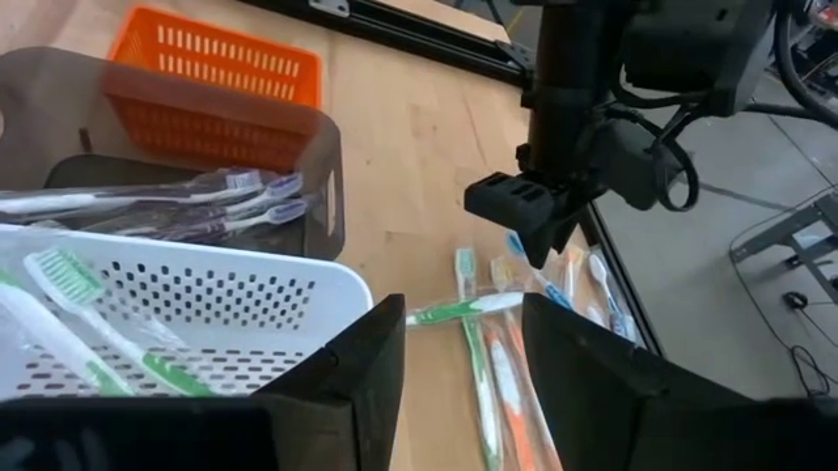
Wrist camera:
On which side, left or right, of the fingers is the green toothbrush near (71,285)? left
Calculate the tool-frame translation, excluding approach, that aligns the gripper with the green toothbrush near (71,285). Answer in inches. left: 6.9, then down: 1.4
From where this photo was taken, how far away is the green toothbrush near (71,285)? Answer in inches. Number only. 7.7
